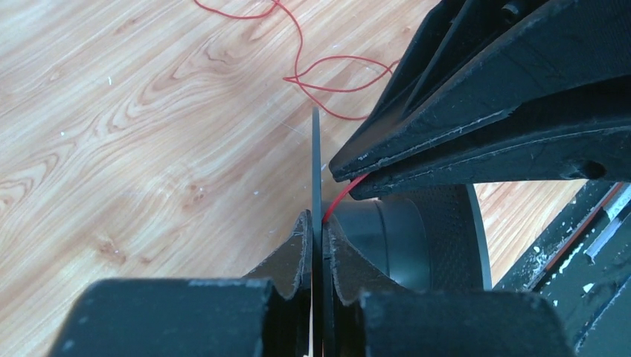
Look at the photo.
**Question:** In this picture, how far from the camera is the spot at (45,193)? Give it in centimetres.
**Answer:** 28.5

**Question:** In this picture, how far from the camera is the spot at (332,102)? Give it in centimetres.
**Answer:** 32.9

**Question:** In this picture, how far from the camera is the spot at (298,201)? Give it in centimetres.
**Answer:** 31.4

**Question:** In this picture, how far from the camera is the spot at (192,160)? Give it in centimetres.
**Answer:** 30.5

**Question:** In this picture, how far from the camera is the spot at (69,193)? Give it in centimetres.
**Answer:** 28.8

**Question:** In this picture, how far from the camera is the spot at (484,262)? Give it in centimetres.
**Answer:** 11.9

